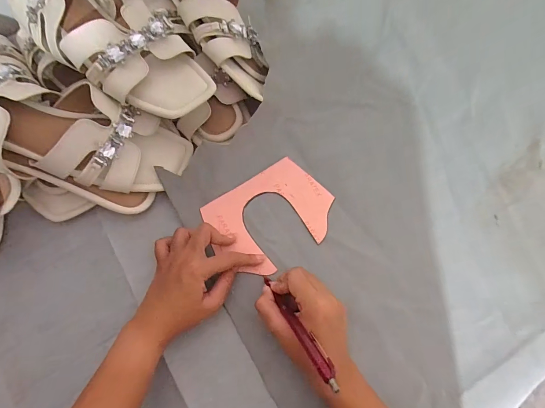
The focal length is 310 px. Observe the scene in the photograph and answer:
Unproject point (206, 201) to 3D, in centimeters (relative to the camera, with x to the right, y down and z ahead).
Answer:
(-7.9, -0.3, 36.6)

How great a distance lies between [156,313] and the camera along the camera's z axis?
0.971 feet

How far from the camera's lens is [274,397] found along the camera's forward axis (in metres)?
0.32

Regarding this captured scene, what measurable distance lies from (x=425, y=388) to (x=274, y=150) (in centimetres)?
30.9

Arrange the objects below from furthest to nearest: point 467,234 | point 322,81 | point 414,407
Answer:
point 322,81
point 467,234
point 414,407

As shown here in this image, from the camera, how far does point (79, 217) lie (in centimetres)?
36.0

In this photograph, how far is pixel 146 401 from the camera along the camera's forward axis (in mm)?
315

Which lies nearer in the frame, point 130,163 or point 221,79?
point 130,163

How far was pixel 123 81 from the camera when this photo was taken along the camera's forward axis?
0.31 metres

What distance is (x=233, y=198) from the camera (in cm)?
37.2

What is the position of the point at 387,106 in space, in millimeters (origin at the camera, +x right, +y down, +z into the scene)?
(148, -126, 399)

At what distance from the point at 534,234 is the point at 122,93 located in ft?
1.59

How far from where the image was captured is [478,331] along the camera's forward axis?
1.109ft

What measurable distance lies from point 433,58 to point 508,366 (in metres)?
0.38

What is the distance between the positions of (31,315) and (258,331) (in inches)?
9.96

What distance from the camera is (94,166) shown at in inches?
12.32

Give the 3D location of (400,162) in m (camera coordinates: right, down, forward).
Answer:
(0.159, -0.052, 0.381)

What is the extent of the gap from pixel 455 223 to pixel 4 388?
0.53m

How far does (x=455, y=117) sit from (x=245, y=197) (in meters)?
0.28

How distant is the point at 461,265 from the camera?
1.171 ft

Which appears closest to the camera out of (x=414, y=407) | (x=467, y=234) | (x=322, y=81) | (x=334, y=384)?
(x=334, y=384)

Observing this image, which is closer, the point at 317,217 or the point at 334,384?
the point at 334,384

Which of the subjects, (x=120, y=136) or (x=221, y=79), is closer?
(x=120, y=136)
